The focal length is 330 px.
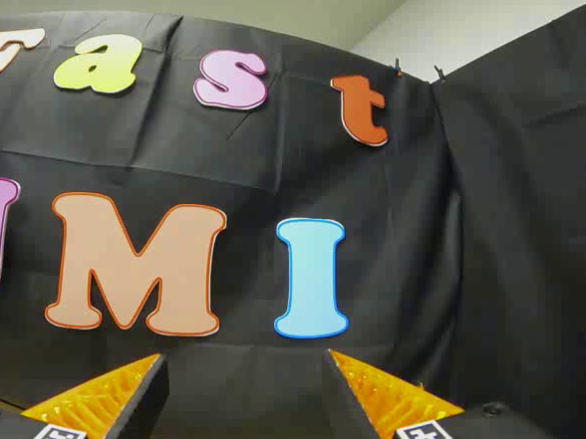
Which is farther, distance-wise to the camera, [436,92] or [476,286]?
[436,92]

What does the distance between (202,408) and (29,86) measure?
3.351 feet

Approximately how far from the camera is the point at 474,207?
0.965 m

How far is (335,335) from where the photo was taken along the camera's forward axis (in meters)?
0.704

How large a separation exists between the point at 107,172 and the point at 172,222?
8.09 inches

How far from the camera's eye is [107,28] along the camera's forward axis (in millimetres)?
693

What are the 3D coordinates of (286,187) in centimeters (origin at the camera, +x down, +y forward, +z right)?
(-8.9, 78.1, -1.5)

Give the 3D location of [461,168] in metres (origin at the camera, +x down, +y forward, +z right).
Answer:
(-0.207, 1.046, 0.628)

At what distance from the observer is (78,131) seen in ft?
2.015

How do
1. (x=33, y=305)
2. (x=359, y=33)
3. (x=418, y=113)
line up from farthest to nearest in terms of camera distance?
(x=359, y=33)
(x=418, y=113)
(x=33, y=305)

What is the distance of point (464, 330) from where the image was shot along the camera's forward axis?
2.767 ft

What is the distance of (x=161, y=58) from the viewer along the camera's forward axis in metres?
0.737

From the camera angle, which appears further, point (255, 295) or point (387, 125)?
point (387, 125)

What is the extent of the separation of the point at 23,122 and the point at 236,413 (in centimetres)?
95.1

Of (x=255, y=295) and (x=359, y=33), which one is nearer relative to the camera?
(x=255, y=295)

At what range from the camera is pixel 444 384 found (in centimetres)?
78.4

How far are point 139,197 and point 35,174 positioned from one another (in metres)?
0.272

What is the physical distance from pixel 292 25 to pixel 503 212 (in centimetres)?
259.1

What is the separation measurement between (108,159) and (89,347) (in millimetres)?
503

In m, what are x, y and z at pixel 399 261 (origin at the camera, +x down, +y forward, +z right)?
(0.126, 0.821, 0.288)

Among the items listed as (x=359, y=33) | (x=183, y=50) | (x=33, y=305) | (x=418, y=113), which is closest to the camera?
(x=33, y=305)

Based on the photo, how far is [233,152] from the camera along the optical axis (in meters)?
0.756

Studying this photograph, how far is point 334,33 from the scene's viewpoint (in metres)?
2.518
